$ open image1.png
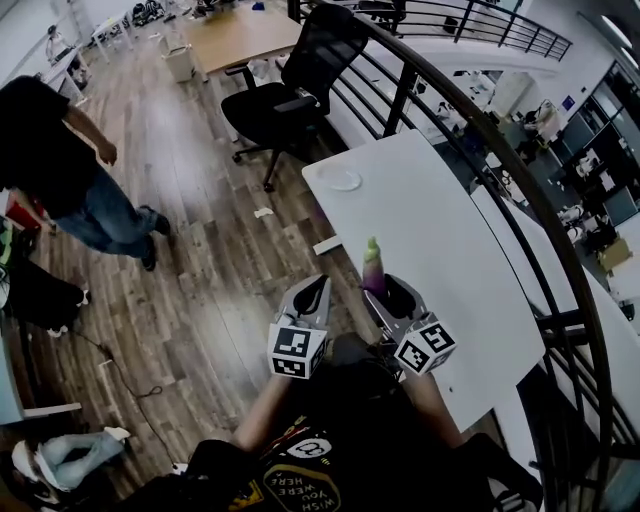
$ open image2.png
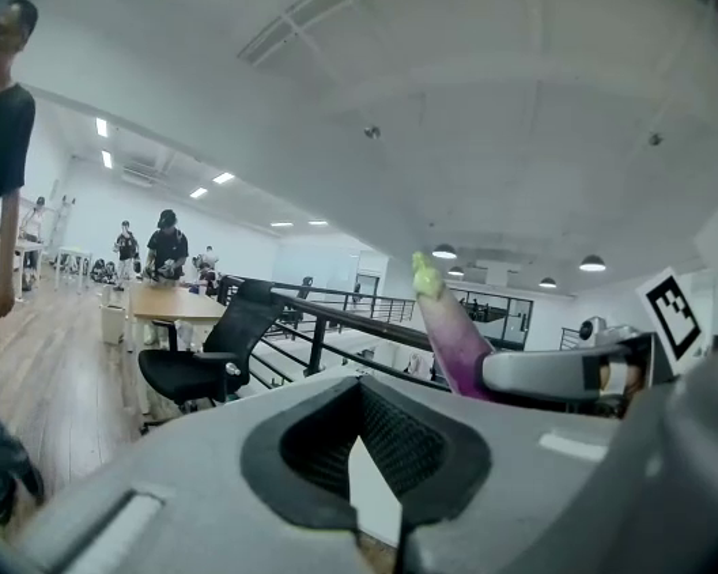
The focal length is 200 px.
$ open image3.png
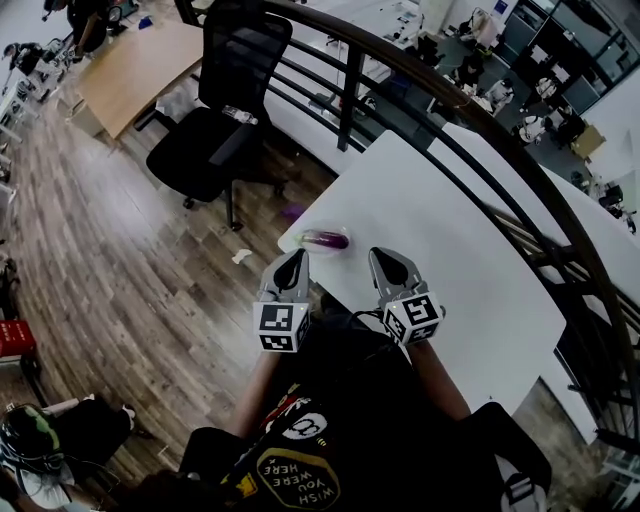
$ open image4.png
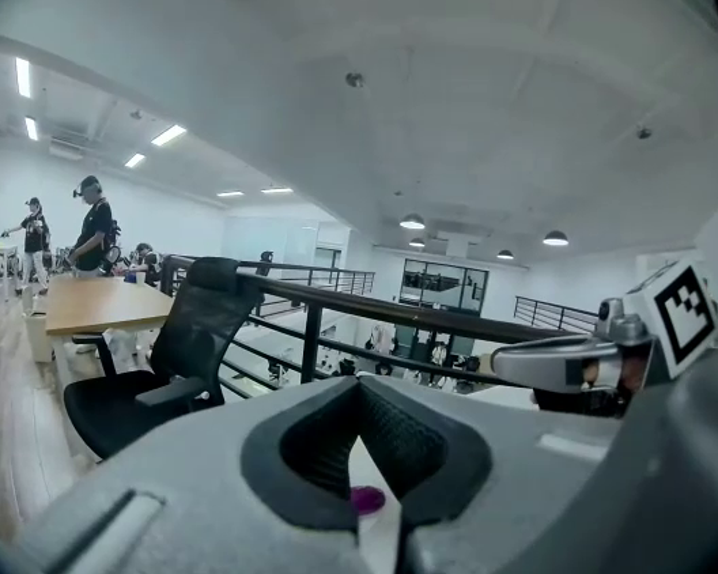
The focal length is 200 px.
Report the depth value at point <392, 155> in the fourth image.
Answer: Approximately 11.9 feet.
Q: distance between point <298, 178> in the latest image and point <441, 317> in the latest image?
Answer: roughly 9.9 feet
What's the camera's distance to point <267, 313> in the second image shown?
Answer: Estimated at 4.3 feet.
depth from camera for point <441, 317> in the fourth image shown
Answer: I'd say 2.4 feet.
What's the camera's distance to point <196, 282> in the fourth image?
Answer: 3.0 feet or so.
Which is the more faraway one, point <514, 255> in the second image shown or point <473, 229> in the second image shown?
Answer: My answer is point <514, 255> in the second image shown.
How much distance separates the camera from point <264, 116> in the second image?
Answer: About 6.1 feet from the camera.
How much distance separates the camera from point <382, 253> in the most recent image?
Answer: Depth: 26.6 feet.
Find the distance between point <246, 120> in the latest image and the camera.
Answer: It's roughly 5.4 feet from the lens.
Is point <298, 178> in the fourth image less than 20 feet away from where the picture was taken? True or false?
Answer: true
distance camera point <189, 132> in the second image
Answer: I'd say 4.3 feet.
